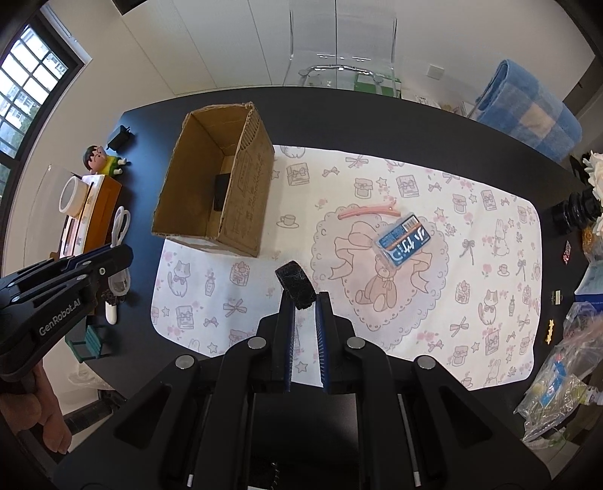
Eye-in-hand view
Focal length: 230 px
Operator: depth of pixel (150, 275)
Robot: approximately 37.6 cm
Operator: depth of pixel (393, 262)
Robot: approximately 30.9 cm
Operator: depth of pixel (421, 244)
Robot: approximately 30.9 cm
Operator: depth of pixel (374, 98)
Robot: approximately 41.2 cm
Operator: depth of pixel (193, 233)
Robot: approximately 33.8 cm
